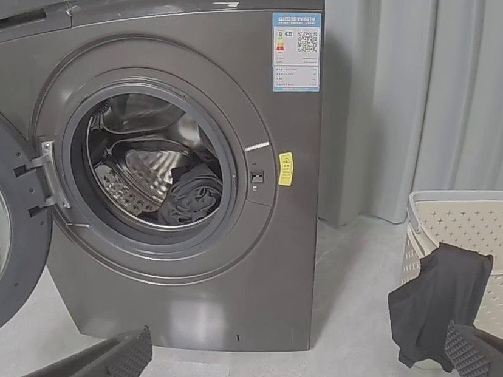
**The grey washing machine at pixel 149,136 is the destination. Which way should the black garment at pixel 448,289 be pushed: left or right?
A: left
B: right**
A: left

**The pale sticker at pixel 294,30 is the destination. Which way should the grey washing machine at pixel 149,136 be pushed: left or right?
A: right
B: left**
A: right

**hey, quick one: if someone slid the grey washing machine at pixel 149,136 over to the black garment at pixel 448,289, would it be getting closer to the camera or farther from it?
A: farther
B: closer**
B: closer

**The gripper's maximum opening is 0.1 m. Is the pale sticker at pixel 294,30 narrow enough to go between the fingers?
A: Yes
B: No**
A: Yes

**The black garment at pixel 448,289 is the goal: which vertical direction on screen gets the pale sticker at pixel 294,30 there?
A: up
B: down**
B: down

